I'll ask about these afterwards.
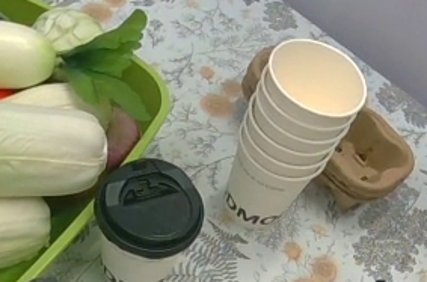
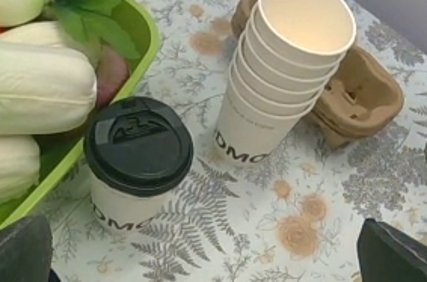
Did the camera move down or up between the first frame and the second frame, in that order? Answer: Down.
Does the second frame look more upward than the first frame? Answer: No.
